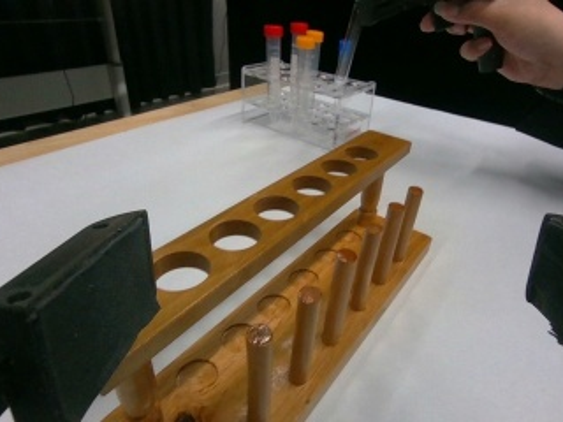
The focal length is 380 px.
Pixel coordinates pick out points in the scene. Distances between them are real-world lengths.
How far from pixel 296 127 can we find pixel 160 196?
8.17 inches

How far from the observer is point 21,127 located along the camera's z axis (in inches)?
80.18

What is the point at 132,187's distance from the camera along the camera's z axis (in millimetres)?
375

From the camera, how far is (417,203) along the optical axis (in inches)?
9.36

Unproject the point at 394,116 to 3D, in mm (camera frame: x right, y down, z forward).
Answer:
(176, -146, 582)

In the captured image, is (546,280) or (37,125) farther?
(37,125)

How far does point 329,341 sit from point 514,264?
0.184 meters

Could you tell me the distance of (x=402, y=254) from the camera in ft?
0.846

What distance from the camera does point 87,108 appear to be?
2229 millimetres

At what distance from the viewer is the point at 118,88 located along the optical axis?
181.3cm

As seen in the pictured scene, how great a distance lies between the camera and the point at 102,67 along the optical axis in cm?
178.4

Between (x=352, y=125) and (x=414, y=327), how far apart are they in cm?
29.0

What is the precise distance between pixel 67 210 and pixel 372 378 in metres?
0.283

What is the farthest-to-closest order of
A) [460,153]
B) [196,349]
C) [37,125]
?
[37,125] > [460,153] > [196,349]

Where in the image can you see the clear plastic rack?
[310,109]

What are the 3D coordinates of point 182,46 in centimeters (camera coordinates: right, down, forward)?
(-65.9, -109.8, 258.8)

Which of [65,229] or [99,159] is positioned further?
[99,159]

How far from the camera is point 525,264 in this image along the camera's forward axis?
0.290m
